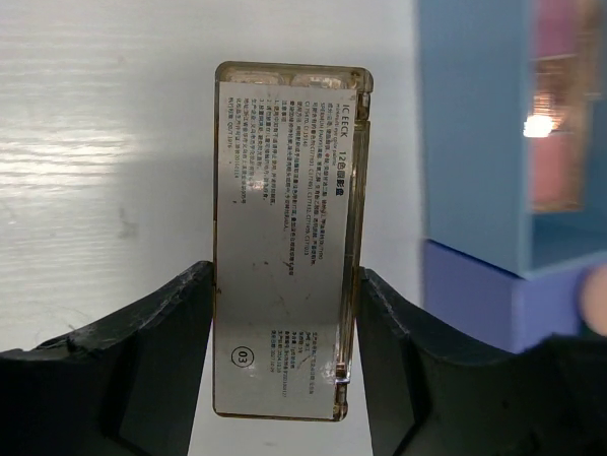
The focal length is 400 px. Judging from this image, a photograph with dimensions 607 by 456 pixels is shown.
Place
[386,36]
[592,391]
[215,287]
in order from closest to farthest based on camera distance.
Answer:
[592,391], [215,287], [386,36]

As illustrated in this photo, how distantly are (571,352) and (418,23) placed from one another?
0.654 ft

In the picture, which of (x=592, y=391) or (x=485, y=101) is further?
(x=485, y=101)

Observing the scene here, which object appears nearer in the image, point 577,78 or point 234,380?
point 234,380

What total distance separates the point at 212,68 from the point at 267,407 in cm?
14.3

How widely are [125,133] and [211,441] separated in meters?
0.17

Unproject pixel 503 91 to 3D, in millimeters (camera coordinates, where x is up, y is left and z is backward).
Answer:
(51, -75, -150)

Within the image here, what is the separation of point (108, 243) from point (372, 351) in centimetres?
13.0

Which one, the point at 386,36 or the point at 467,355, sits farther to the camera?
the point at 386,36

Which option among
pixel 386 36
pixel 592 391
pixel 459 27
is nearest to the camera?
pixel 592 391

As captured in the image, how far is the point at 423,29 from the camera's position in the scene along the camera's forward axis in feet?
0.63

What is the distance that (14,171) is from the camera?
161 millimetres

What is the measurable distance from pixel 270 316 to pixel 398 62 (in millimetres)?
144

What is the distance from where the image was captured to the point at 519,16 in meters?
0.14

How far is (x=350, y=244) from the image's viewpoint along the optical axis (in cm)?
13.5

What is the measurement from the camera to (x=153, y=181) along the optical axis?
17.9 centimetres

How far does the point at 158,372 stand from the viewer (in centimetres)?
9.1

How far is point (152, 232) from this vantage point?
0.18 m

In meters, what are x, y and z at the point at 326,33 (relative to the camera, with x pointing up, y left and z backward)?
(0.093, -0.011, -0.189)

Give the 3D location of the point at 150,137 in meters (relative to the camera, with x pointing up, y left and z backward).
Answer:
(0.040, 0.067, -0.175)

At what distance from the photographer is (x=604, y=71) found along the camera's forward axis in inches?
6.95

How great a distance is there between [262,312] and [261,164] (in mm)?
51

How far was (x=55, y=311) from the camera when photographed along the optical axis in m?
0.18
